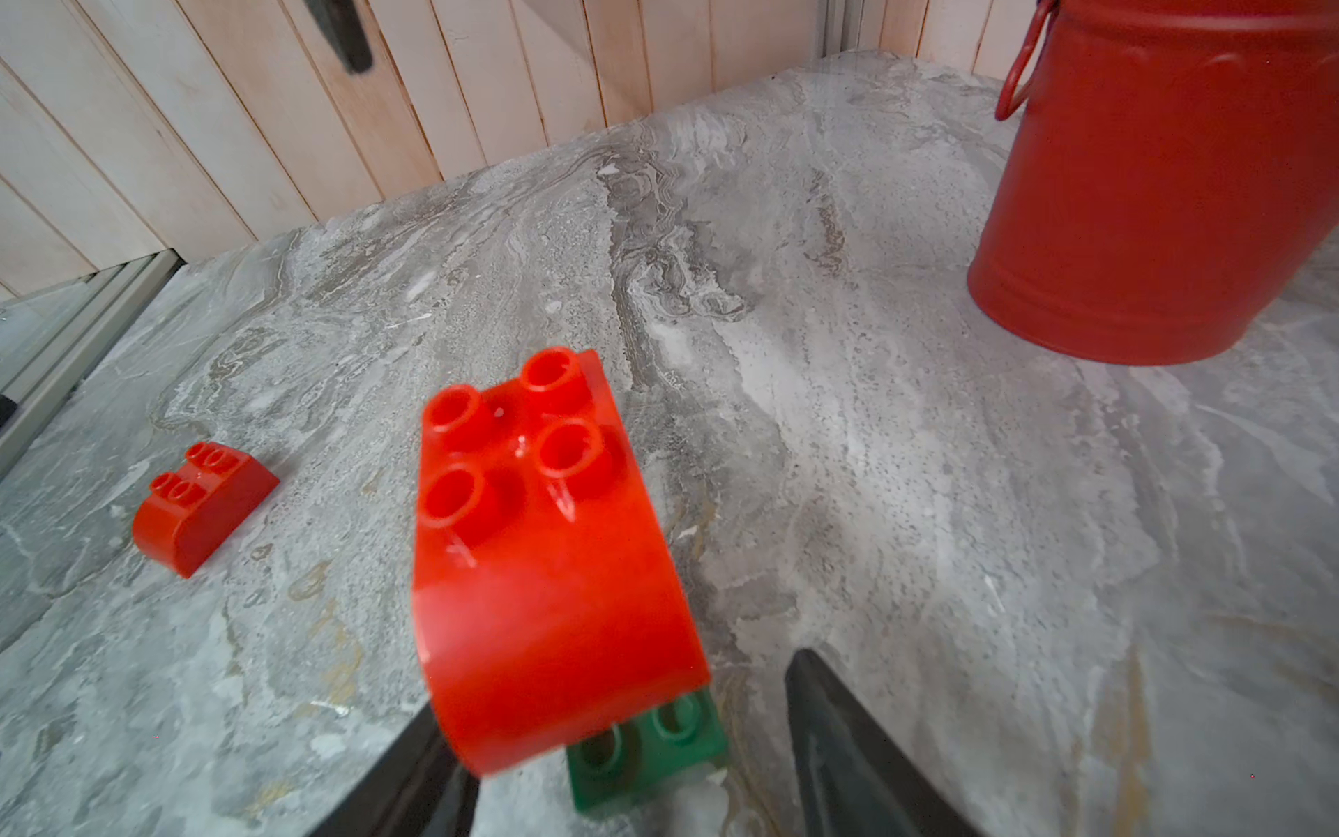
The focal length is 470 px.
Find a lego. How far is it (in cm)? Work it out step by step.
Pixel: (197, 503)
Opposite edges: (165, 472), (229, 533)
Size in the image = √((229 - 165)² + (533 - 472)²) = 88 px
Real size ≈ 3.7 cm
Depth = focal length · real size / size in the image = 470 · 3.7 / 88 = 19.8 cm
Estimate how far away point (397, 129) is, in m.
0.452
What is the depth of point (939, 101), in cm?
36.3
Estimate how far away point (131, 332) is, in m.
0.370
